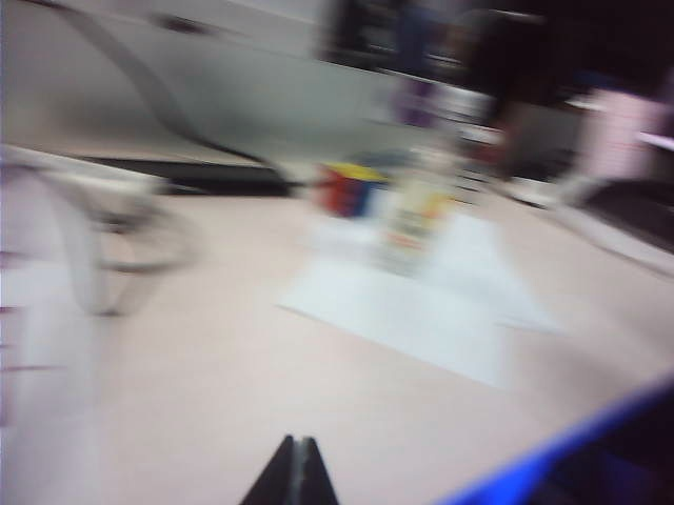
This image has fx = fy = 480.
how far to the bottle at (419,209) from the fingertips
422mm
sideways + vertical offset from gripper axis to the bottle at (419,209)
right 83mm, then down 122mm
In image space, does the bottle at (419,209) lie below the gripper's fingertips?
no
